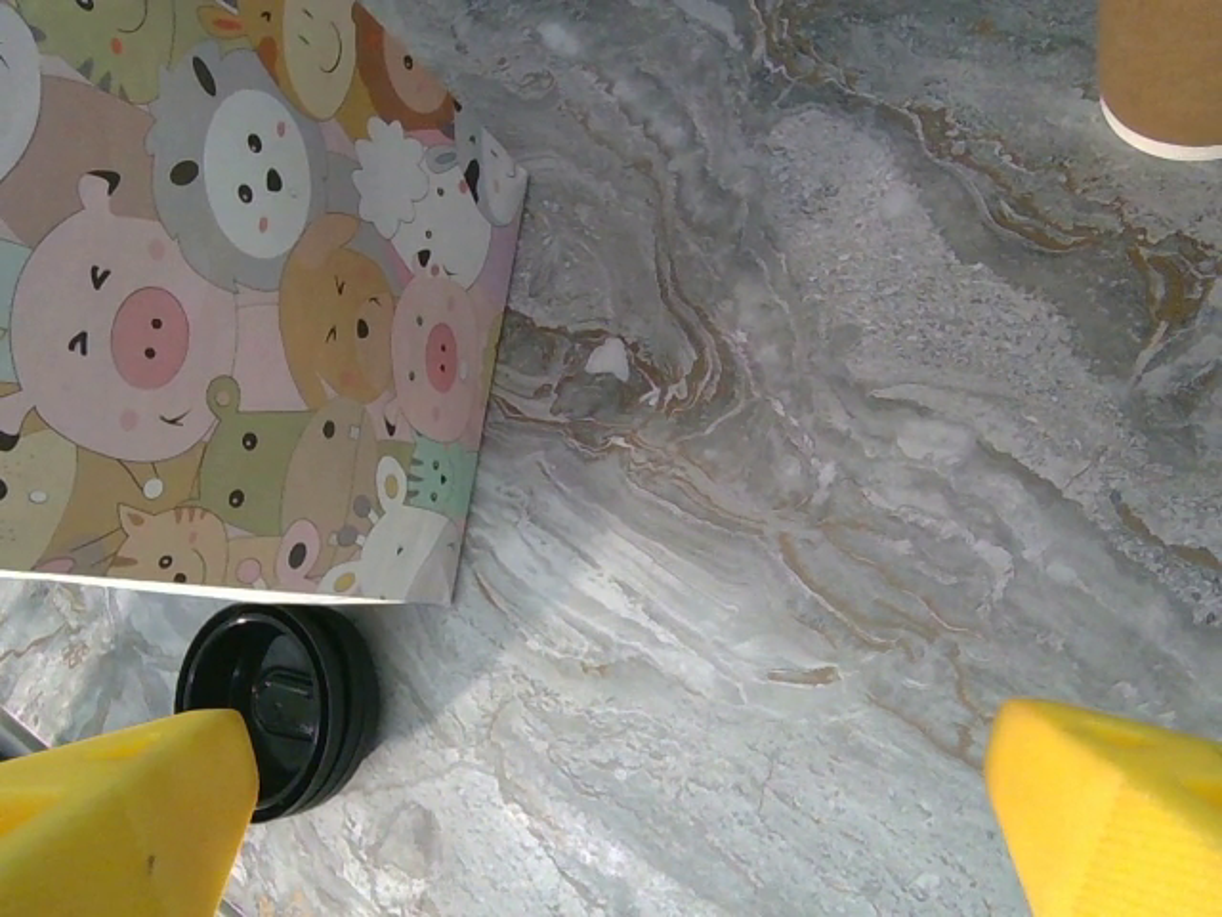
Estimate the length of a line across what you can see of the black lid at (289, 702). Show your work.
Physical size: about 9.0 cm
Edge pixels: (224, 611), (346, 782)
Size in pixels = sqrt((346 - 224)^2 + (782 - 611)^2) = 210 px
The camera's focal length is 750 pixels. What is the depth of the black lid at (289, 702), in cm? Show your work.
Depth = focal length * physical size / size in pixels = 750 * 9.0 / 210 = 32.1 cm
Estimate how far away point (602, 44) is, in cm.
36.0
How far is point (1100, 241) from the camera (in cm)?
24.6
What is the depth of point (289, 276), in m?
0.229
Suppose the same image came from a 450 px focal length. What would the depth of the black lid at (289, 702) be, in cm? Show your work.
Depth = focal length * physical size / size in pixels = 450 * 9.0 / 210 = 19.3 cm
